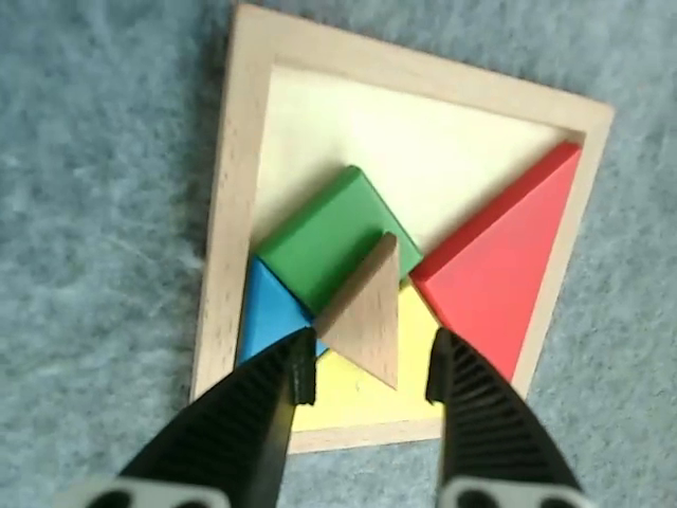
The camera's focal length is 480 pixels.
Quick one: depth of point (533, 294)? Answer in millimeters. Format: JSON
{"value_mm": 165}

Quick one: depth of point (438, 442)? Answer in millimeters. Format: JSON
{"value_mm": 188}

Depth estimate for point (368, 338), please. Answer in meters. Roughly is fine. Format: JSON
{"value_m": 0.13}

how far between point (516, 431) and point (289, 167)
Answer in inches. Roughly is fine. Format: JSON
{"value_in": 3}

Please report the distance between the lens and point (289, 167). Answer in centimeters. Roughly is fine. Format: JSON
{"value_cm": 12}

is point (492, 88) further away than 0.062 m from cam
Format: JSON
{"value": true}

